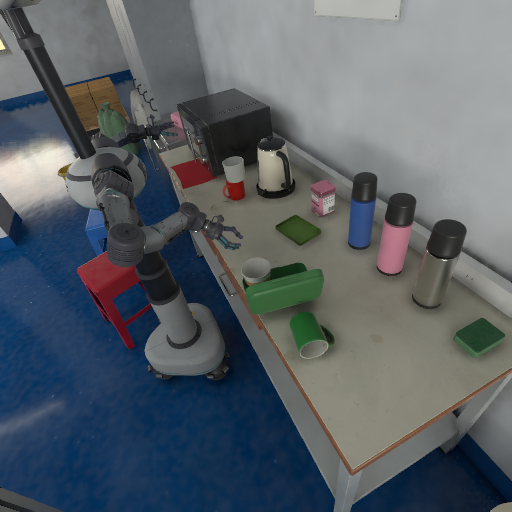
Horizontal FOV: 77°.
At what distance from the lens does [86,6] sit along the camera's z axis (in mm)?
7161

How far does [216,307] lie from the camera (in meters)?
2.132

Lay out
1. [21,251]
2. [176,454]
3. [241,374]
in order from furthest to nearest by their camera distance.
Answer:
[21,251], [241,374], [176,454]

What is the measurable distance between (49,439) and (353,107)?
2100mm

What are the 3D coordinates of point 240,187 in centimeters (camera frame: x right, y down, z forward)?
(-6.9, -30.3, 141.9)

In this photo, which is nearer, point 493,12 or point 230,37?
point 493,12

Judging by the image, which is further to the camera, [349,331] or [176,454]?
[176,454]

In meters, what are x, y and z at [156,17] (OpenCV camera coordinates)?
(-0.709, -1.700, 2.283)

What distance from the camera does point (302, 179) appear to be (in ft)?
4.986

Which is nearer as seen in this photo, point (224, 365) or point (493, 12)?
point (493, 12)

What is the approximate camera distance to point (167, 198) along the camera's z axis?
3293 millimetres

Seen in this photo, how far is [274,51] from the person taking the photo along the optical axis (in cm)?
152.5

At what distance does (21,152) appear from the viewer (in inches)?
195.41

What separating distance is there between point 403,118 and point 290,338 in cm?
75.4

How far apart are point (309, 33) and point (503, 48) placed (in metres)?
0.769

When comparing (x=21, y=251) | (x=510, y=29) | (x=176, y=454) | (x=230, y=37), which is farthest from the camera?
(x=21, y=251)

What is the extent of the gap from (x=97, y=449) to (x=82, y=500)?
0.664ft

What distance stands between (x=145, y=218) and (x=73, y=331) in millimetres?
1274

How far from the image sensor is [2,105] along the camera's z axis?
7.511 m

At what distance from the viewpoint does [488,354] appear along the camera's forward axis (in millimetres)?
783

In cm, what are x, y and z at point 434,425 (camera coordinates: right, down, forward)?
(68.3, 64.9, 122.6)

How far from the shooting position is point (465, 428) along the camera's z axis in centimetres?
116.7

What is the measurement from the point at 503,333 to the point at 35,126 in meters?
7.425
